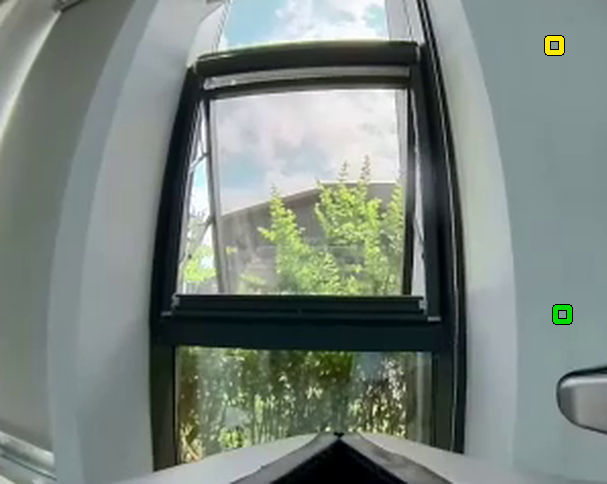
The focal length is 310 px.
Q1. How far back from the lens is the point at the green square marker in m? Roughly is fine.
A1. ~0.39 m

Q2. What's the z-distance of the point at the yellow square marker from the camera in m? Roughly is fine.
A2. ~0.51 m

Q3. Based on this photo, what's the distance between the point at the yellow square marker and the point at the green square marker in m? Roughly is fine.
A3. ~0.59 m

